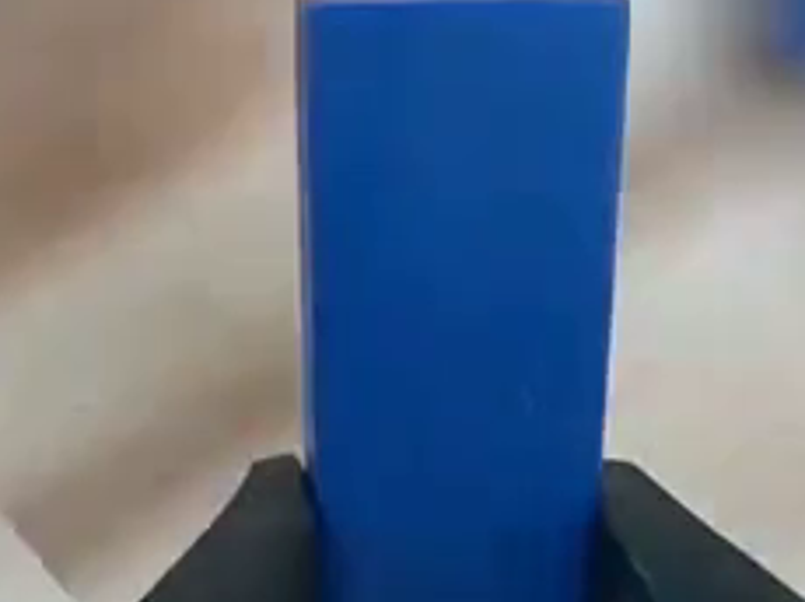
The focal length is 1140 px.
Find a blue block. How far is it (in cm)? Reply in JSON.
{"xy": [456, 85], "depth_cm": 8.1}
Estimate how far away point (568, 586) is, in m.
0.09
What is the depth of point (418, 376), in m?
0.09
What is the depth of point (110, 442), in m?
0.17
